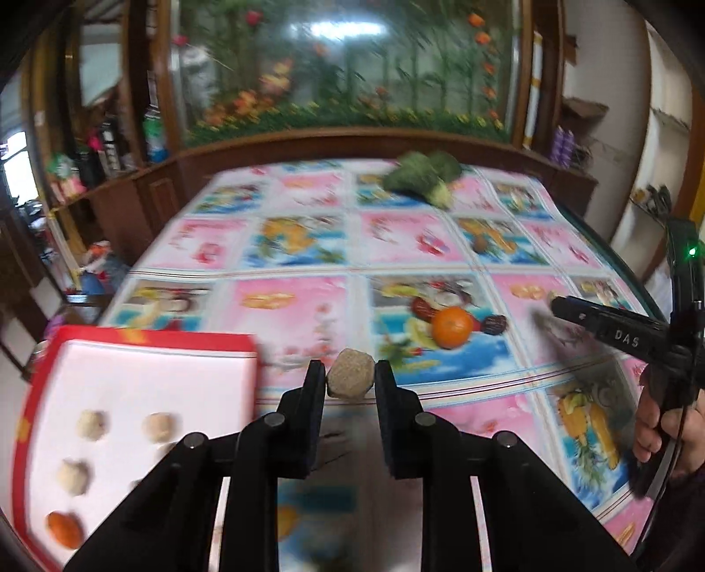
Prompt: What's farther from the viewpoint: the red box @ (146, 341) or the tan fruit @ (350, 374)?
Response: I think the red box.

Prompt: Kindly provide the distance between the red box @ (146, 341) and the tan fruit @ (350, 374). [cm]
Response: Roughly 18.9 cm.

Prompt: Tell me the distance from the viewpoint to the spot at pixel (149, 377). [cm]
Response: 17.3 cm, roughly.

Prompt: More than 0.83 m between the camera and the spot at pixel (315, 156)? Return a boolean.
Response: True

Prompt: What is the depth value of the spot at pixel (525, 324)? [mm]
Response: Depth: 228 mm.

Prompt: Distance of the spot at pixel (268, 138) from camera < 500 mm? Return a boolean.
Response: False

